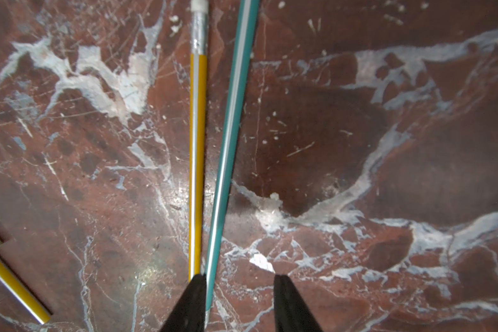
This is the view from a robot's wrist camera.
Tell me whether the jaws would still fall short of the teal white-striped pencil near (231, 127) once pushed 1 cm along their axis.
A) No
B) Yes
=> B
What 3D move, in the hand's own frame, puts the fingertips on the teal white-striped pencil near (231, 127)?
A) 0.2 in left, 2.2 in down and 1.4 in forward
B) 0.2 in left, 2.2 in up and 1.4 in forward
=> B
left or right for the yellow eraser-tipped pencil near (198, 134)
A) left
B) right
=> A
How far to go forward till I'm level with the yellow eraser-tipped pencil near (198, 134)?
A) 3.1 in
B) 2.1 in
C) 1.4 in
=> C
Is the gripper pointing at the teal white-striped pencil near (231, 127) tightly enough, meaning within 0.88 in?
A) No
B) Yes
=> A
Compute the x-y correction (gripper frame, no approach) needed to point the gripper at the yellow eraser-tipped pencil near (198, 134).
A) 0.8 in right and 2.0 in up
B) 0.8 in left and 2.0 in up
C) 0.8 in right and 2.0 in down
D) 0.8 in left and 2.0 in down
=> B
